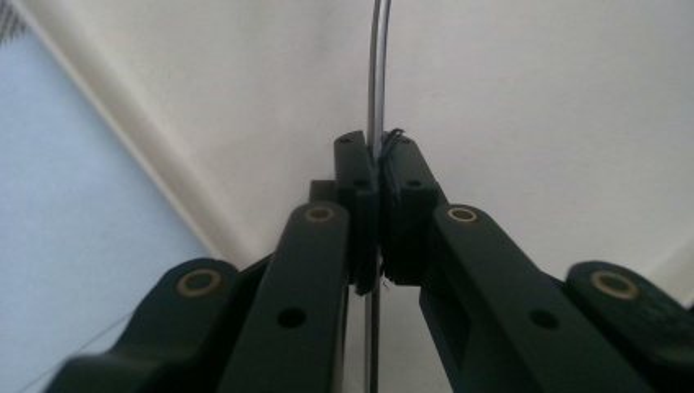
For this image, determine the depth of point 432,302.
8.3 cm.
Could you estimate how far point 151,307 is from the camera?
5.8 cm.
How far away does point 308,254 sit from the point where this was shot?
6.8 cm.
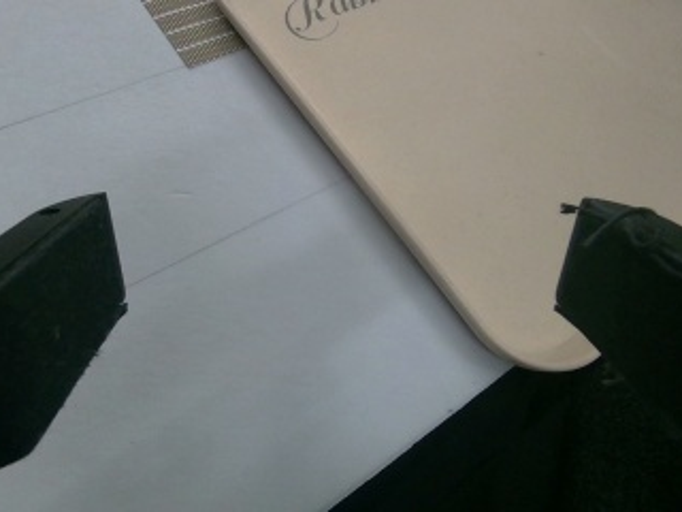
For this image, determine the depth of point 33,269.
6.4 cm.
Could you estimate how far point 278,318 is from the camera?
18.0 cm.
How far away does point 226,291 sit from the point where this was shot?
18.0 cm.
